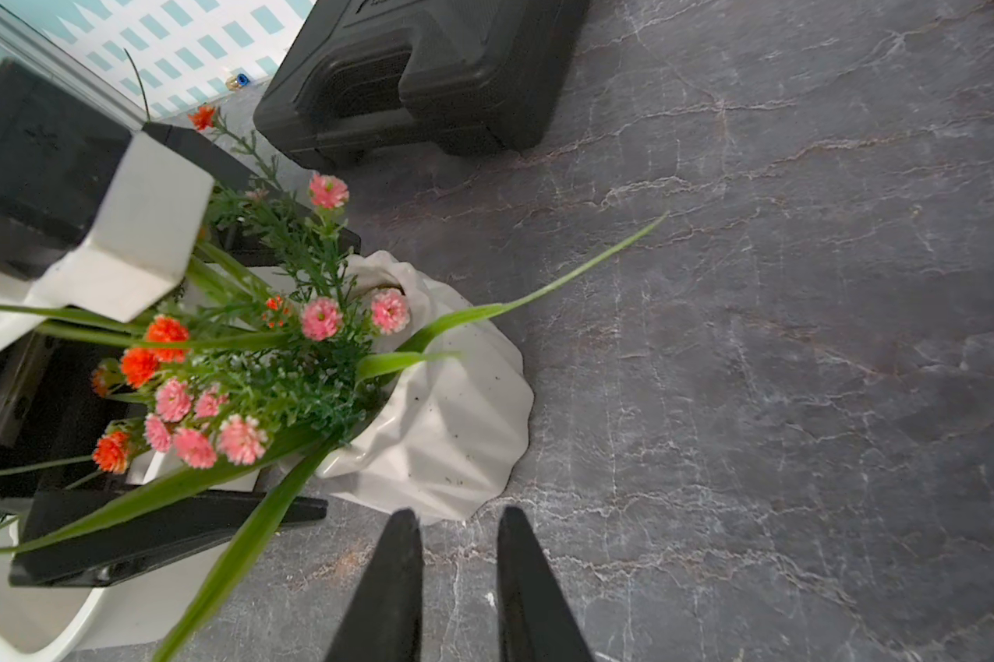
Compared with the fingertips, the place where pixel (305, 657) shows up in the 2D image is lower.
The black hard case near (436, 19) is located 28.3 cm from the end effector's fingertips.
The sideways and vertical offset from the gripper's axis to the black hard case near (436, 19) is 1.8 cm to the left and 6.6 cm up.
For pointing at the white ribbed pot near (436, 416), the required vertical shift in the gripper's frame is down.
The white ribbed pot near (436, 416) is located 8.3 cm from the end effector's fingertips.
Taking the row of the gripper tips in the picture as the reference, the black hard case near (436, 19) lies above it.
